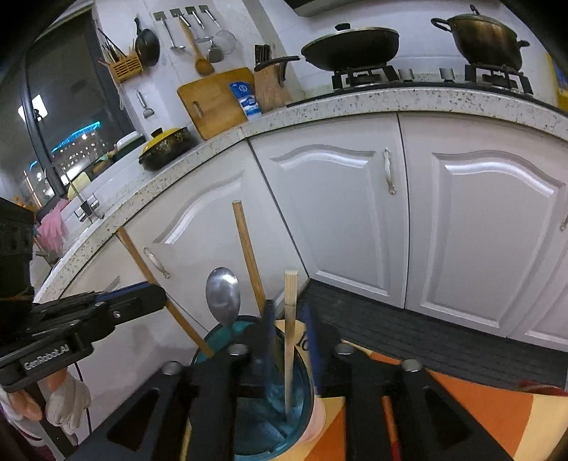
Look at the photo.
What's the depth of the metal spoon @ (223, 296) in this frame? Answer in a sentence. Answer: The range from the camera to the metal spoon @ (223, 296) is 0.175 m.
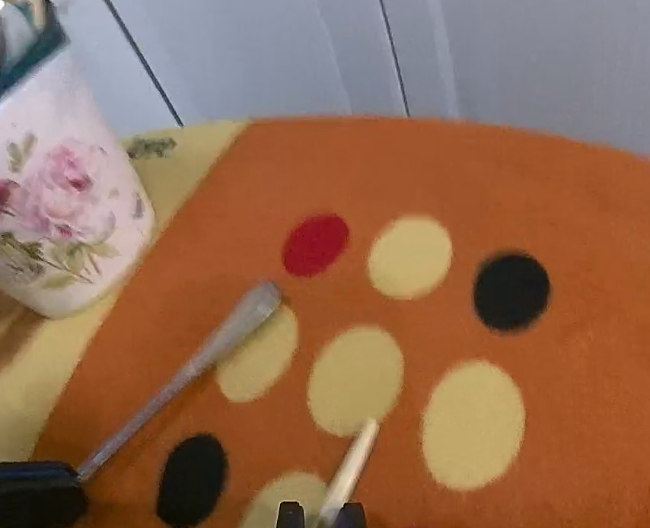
What's the depth of the pale wooden chopstick @ (351, 459) in this frame? Answer in a sentence. Answer: The range from the camera to the pale wooden chopstick @ (351, 459) is 0.127 m.
